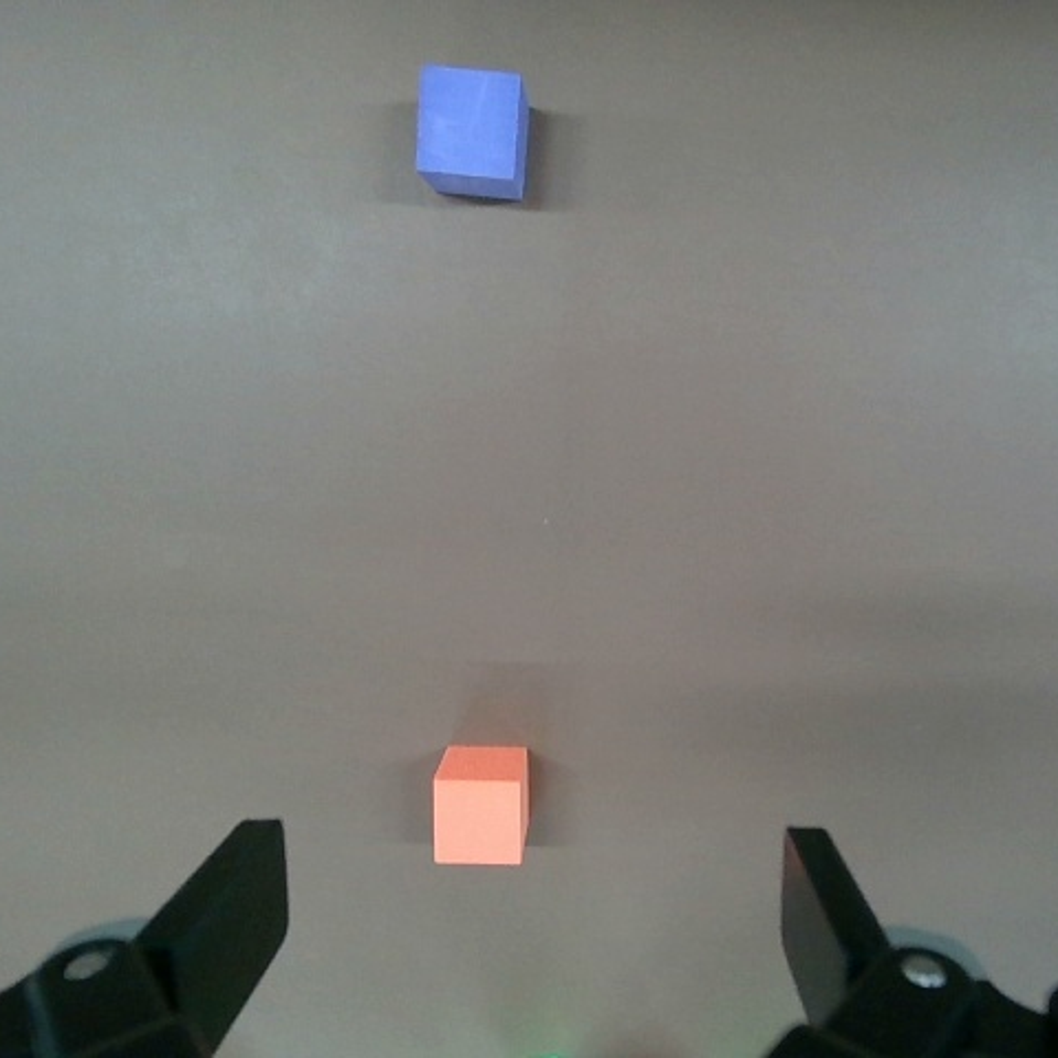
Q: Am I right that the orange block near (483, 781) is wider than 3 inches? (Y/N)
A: N
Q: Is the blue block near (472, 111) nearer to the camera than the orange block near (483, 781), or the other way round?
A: the blue block
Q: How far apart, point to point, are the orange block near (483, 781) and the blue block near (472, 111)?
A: 42.8 centimetres
